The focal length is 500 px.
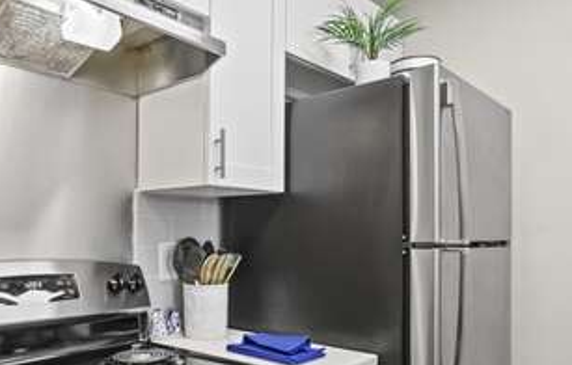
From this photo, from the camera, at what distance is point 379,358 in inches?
62.8

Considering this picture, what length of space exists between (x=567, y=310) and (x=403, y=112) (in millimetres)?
1182

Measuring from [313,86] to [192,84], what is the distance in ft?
2.93

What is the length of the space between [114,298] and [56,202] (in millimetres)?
363

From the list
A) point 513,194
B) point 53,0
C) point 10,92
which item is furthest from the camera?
point 513,194

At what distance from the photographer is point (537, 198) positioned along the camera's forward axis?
231cm

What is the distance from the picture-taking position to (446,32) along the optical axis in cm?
260

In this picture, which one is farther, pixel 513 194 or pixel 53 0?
pixel 513 194

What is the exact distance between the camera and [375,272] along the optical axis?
163 centimetres

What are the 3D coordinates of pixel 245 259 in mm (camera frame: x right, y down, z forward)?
(-176, 313, 1982)

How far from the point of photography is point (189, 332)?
1.73 metres

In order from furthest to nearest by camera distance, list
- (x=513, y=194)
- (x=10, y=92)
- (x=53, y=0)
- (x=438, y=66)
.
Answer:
(x=513, y=194)
(x=438, y=66)
(x=10, y=92)
(x=53, y=0)

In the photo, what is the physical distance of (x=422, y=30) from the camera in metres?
2.63

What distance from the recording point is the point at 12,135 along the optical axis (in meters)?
1.37

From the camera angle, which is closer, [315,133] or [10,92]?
[10,92]

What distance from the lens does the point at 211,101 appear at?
161 centimetres

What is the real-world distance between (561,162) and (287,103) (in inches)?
44.7

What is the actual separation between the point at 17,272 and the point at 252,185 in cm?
81

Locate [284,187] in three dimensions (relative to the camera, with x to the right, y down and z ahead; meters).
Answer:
(-0.02, 0.03, 1.89)

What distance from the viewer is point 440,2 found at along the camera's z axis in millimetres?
2636

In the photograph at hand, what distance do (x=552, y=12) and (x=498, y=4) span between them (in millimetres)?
215

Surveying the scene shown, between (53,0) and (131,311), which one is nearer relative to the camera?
(53,0)

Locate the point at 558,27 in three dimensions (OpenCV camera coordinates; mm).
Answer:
(1047, -601, 2356)
